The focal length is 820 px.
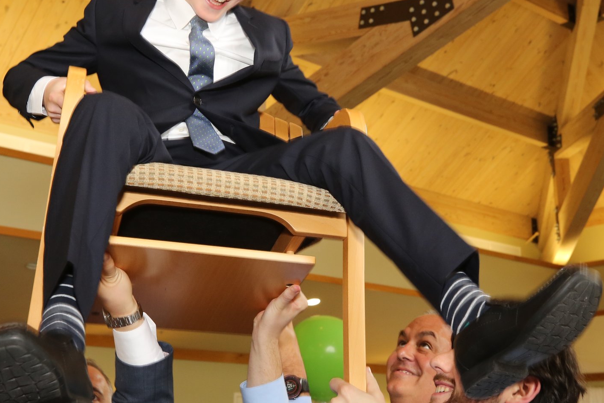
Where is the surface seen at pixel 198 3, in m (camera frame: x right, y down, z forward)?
(-0.20, -0.39, 1.59)

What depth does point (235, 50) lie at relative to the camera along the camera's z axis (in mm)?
1681

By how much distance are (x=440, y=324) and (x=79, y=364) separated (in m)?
1.03

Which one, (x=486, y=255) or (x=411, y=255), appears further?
(x=486, y=255)

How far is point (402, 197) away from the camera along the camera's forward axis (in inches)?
55.6

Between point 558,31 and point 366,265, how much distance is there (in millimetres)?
3143

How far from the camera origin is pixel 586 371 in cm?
1084

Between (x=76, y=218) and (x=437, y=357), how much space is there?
0.88 meters

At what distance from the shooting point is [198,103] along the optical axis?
160 cm

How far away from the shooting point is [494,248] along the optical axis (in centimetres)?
861

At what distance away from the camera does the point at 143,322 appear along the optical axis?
1.42 meters

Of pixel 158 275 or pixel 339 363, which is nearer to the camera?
pixel 158 275

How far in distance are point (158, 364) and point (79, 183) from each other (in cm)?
34

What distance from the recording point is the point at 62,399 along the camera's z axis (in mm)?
1026

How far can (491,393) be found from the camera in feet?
3.86

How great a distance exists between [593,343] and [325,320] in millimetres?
6021

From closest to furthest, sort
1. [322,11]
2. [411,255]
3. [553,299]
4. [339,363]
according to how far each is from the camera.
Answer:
[553,299] < [411,255] < [339,363] < [322,11]

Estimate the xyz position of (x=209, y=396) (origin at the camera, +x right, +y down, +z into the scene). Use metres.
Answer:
(-1.01, 2.12, 9.03)

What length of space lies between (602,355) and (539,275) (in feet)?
9.08

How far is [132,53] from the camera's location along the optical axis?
1.63m

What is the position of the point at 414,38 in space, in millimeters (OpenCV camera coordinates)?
(562, -812, 4037)

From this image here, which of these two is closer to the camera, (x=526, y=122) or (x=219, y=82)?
(x=219, y=82)

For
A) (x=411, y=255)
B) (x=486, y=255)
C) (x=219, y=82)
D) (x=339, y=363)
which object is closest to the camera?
(x=411, y=255)
